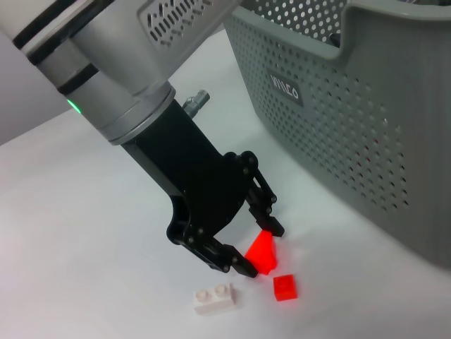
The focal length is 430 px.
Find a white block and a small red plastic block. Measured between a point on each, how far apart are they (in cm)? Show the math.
White block: pixel (210, 300), depth ≈ 33.5 cm
Small red plastic block: pixel (285, 291), depth ≈ 31.6 cm
Gap in the image plane ≈ 5.8 cm
Depth gap = 33.5 − 31.6 = 1.9 cm
Total distance = √(gap in the image plane² + depth gap²) = √(5.8² + 1.9²) = 6.1 cm
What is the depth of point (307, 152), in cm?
37.8
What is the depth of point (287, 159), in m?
0.444
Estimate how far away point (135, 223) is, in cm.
44.7
